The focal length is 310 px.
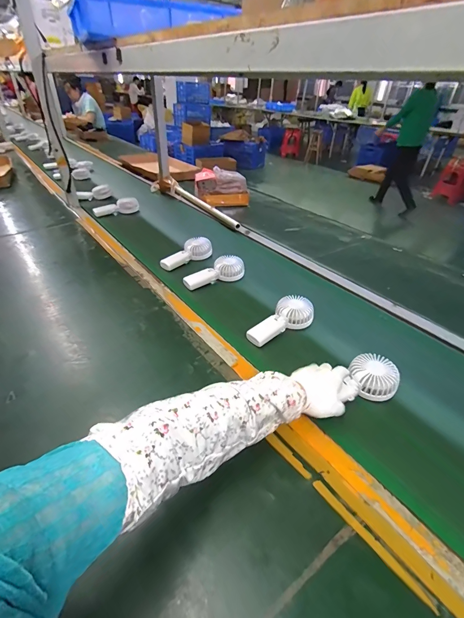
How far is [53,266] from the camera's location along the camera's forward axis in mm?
908

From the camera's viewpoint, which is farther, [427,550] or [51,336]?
[51,336]

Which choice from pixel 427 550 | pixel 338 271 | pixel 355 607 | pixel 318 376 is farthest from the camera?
pixel 338 271

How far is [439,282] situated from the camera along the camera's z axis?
90.8 cm

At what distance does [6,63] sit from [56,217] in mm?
1129

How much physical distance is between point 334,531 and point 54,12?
159.8cm

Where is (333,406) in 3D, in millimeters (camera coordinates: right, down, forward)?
(164, 158, 505)

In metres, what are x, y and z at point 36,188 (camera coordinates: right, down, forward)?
(-0.928, -0.573, 1.485)

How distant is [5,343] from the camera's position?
2.153 feet

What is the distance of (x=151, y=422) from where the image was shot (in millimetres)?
314

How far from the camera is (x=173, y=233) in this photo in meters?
1.542

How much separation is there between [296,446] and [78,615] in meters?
0.321

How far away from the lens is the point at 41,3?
3.310 feet

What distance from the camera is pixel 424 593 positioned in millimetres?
350

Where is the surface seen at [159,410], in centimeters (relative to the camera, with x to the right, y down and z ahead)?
(-7.9, 11.0, 34.0)

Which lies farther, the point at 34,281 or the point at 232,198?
the point at 232,198

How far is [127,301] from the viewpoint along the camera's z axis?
0.790 metres

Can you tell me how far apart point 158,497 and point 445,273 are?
1.020 m

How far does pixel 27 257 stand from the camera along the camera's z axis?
37.10 inches

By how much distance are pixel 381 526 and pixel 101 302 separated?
70.8cm

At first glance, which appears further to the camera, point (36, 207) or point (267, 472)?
point (36, 207)

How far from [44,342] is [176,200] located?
1035 millimetres

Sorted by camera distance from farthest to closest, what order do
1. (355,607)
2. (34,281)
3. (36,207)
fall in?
1. (36,207)
2. (34,281)
3. (355,607)
